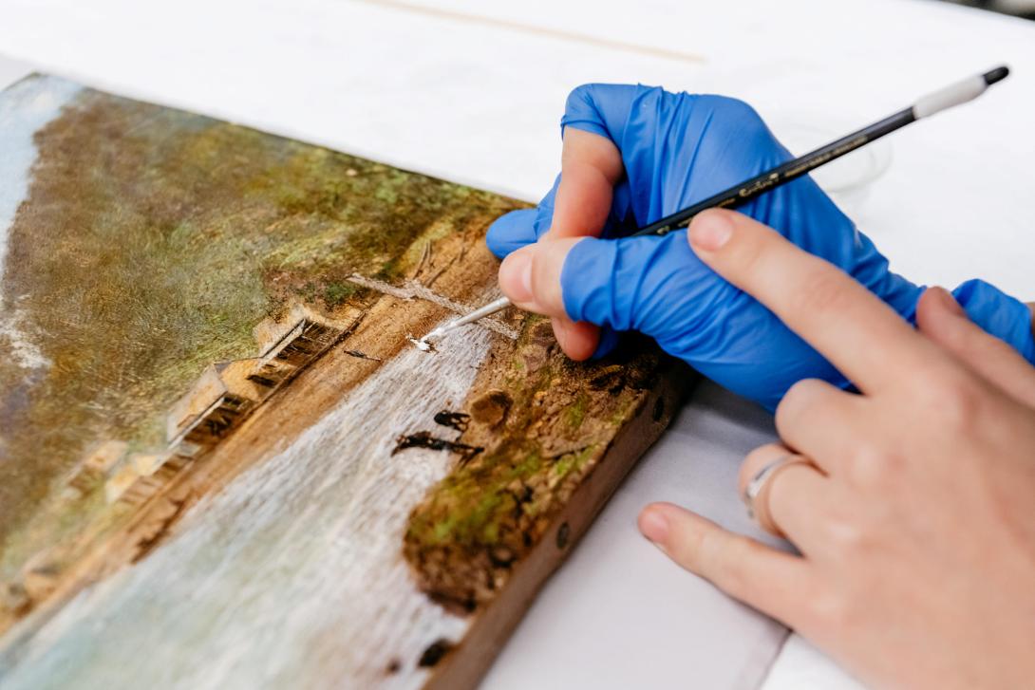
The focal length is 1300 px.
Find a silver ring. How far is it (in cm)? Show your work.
Pixel: (766, 477)
Endpoints: (744, 503), (795, 453)
Apparent size = sqrt((795 - 744)^2 + (503 - 453)^2) = 71 px
True size: about 1.8 cm
Depth = focal length * true size / apparent size = 1300 * 1.8 / 71 = 33.0 cm
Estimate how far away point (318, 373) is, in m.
0.378
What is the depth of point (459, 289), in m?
0.410
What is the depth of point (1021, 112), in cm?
51.2
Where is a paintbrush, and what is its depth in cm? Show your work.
Pixel: (780, 173)
Endpoints: (415, 343), (1007, 69)
Apparent size = sqrt((1007 - 415)^2 + (343 - 69)^2) = 652 px
True size: about 17.3 cm
Depth = focal length * true size / apparent size = 1300 * 17.3 / 652 = 34.5 cm
